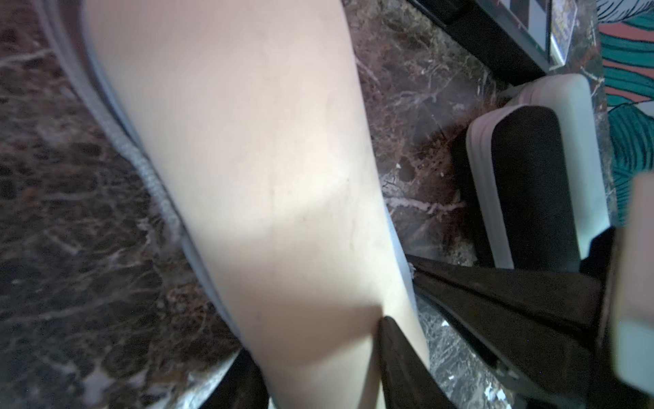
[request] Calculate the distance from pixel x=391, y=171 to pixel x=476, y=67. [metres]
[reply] 0.136 m
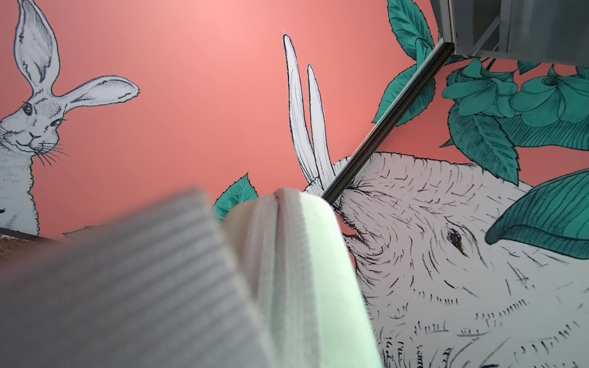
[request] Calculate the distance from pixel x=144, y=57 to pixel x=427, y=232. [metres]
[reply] 0.706 m
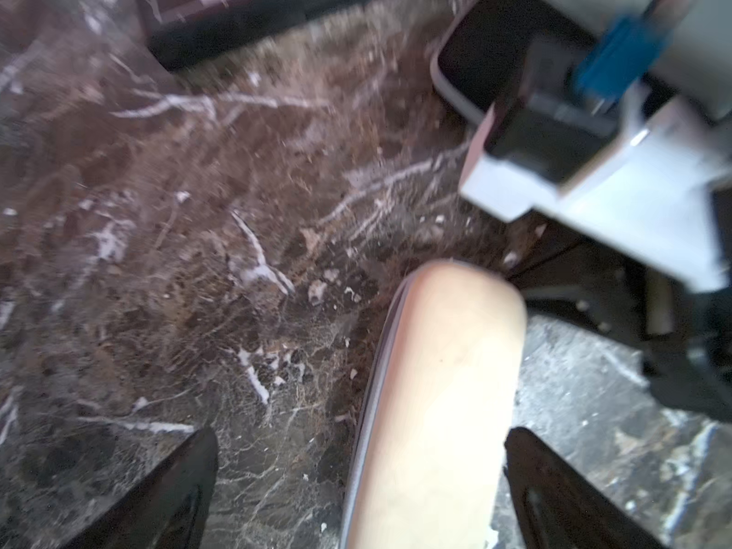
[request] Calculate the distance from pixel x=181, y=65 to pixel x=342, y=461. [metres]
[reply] 0.298 m
